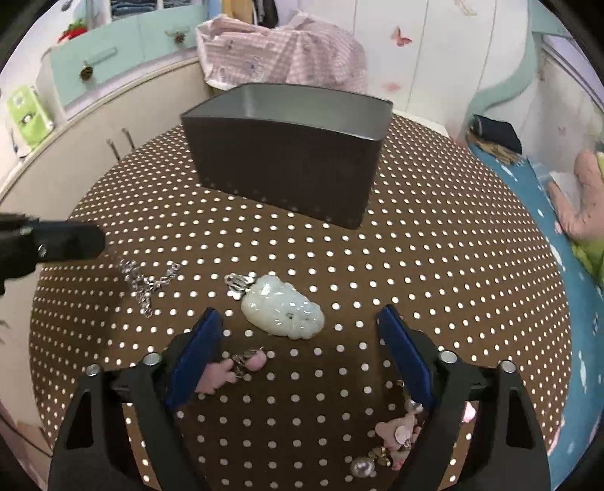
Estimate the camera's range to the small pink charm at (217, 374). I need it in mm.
About 104 millimeters
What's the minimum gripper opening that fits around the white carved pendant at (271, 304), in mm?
About 28 millimeters
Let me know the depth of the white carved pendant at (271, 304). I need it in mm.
About 121 millimeters
